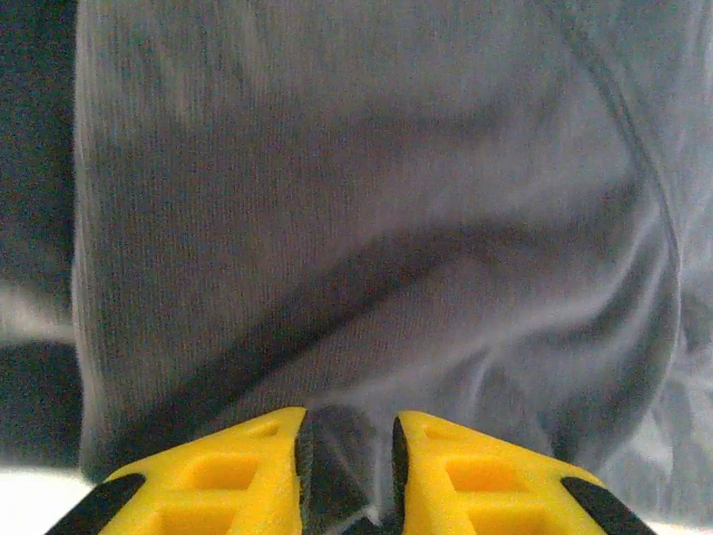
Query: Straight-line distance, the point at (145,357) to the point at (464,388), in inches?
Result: approximately 3.6 in
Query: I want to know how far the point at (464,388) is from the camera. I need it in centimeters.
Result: approximately 13.4 cm
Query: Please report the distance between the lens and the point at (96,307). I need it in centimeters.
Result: approximately 8.7 cm
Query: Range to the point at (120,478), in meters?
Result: approximately 0.063 m
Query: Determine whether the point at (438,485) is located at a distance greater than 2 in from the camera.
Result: yep
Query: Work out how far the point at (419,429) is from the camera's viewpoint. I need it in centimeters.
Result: approximately 8.0 cm
